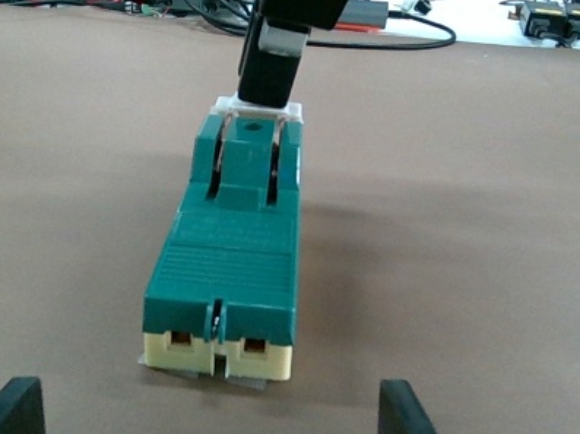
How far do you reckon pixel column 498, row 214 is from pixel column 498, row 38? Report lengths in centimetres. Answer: 48.3 centimetres
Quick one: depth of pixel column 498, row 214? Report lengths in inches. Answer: 10.9 inches
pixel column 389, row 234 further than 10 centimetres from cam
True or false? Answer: True
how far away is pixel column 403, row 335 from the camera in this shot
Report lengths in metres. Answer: 0.195 metres
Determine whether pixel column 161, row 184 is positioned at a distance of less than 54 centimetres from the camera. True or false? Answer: True
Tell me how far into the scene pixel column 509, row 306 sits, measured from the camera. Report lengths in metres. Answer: 0.214 metres
